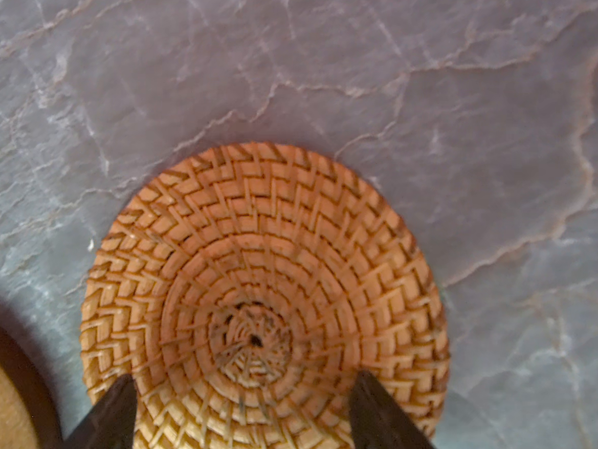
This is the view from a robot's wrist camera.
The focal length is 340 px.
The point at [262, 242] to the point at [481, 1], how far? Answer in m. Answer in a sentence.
The segment joining the point at [262, 242] and the point at [481, 1] has a length of 0.09 m.
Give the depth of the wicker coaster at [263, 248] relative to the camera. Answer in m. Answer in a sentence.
The picture puts the wicker coaster at [263, 248] at a depth of 0.10 m.
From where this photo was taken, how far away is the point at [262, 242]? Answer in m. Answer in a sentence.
The point at [262, 242] appears at a camera distance of 0.10 m.
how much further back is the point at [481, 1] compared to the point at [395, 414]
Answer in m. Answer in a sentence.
The distance from the camera to the point at [481, 1] exceeds that to the point at [395, 414] by 0.03 m.
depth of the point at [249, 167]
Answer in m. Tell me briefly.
The point at [249, 167] sits 0.10 m from the camera.
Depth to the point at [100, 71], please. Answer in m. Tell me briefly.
The depth of the point at [100, 71] is 0.10 m.
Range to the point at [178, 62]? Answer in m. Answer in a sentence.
The picture puts the point at [178, 62] at a depth of 0.11 m.
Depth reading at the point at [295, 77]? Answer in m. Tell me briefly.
The point at [295, 77] sits 0.11 m from the camera.
